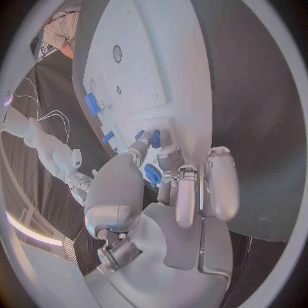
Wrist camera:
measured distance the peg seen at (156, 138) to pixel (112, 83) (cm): 12.7
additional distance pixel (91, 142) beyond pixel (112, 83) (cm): 84.9
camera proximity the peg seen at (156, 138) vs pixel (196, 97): pixel (196, 97)
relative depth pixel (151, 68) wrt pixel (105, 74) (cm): -5.0
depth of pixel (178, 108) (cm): 9.8
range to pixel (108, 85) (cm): 14.6
